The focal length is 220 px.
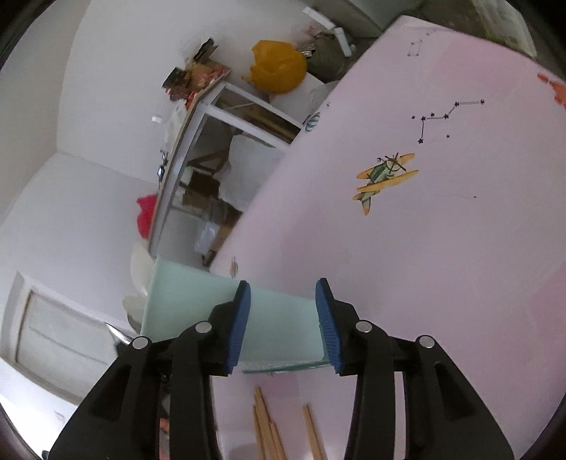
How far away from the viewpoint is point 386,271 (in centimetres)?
14.7

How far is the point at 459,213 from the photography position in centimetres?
10.6

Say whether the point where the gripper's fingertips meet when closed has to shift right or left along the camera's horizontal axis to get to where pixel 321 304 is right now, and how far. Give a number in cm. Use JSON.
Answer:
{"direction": "right", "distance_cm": 1.9}

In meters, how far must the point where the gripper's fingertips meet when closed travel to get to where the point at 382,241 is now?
0.091

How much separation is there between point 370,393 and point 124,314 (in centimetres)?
201.6

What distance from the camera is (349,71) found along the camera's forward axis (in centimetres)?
27.5

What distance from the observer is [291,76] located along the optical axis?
47.32 inches

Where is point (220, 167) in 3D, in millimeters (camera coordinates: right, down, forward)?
(-512, -559, 1747)

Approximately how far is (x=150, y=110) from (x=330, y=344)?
2.400 meters

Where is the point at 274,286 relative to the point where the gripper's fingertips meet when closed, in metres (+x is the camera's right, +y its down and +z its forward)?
(-0.009, 0.031, 0.146)

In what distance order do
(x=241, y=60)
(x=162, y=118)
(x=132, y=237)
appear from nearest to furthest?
(x=162, y=118) < (x=241, y=60) < (x=132, y=237)

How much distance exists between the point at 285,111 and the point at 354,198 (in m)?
1.492

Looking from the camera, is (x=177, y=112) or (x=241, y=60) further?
(x=241, y=60)

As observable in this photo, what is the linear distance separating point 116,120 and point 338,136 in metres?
2.534

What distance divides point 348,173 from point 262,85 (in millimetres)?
1482

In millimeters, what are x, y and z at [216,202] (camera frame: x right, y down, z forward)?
(-464, -224, 1531)

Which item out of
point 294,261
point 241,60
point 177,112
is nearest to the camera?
point 294,261

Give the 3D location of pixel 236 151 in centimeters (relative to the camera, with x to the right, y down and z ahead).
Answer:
(-29.5, -55.3, 137.0)

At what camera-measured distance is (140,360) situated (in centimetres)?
5.5

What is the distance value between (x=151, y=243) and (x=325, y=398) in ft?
4.354

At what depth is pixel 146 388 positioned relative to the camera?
47mm

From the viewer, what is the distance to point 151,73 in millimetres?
1350

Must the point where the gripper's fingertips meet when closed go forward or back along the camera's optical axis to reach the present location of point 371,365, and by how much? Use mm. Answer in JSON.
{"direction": "back", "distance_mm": 73}

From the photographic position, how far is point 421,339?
64 mm

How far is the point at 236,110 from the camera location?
153.6 centimetres

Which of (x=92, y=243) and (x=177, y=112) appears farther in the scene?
(x=92, y=243)

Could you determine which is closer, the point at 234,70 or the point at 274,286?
the point at 274,286
